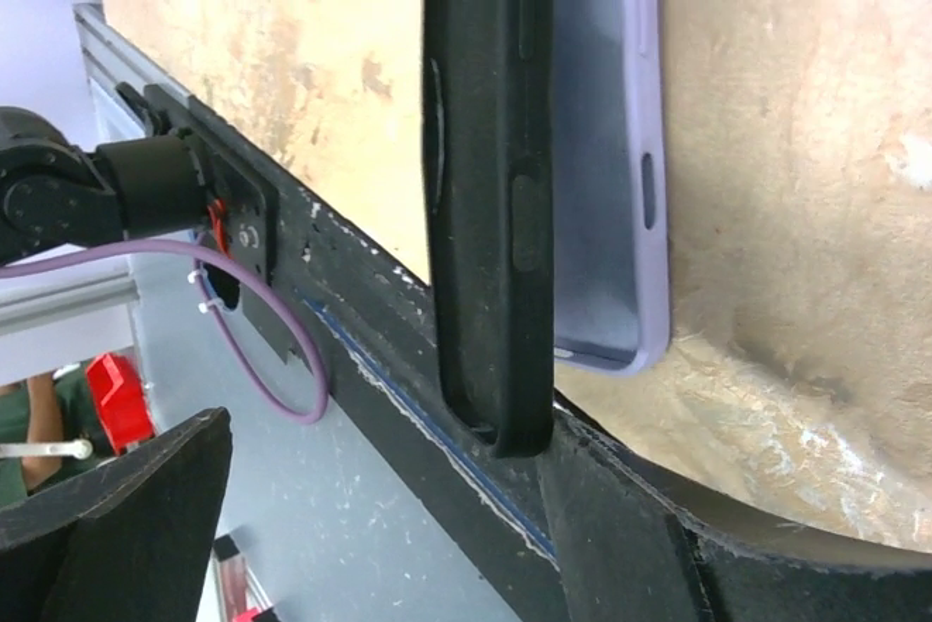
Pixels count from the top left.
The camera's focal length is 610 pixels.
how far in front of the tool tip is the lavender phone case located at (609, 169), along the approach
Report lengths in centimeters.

6.7 centimeters along the approach axis.

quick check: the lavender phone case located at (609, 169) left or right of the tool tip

Confirmed: right.

